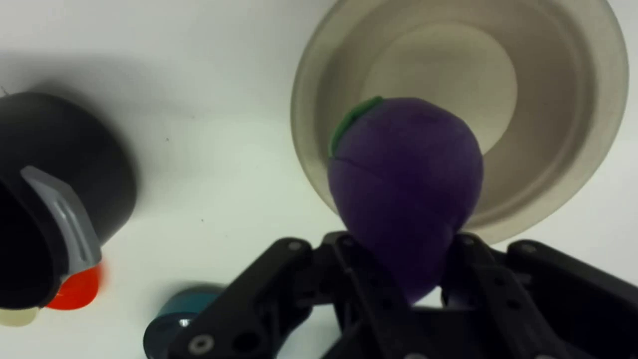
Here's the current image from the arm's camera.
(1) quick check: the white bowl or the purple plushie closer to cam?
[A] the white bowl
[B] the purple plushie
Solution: B
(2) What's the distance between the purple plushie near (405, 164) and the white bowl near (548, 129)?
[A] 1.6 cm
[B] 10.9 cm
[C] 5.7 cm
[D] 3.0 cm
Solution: B
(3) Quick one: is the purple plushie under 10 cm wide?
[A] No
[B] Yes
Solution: B
